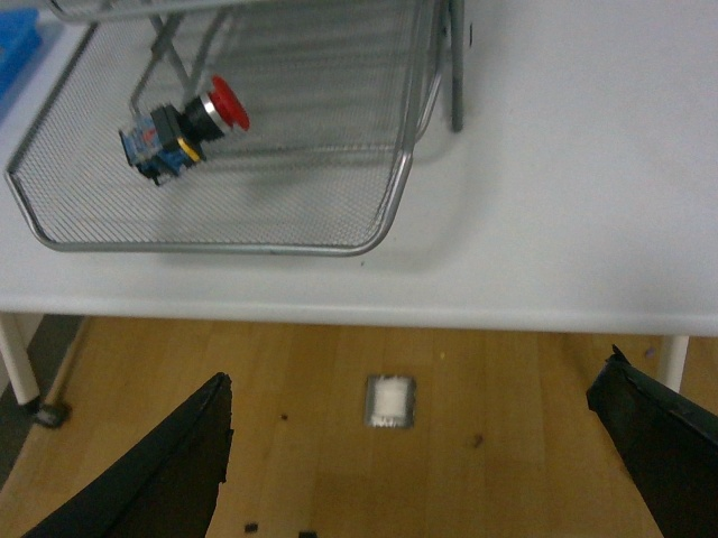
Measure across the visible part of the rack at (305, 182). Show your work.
True size ~ 32.1 cm
Edges: (31, 127), (459, 127)
Size in the image = 459 - 31 = 428 px
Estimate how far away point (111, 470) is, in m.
0.07
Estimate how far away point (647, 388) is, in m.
0.08
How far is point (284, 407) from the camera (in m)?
1.06
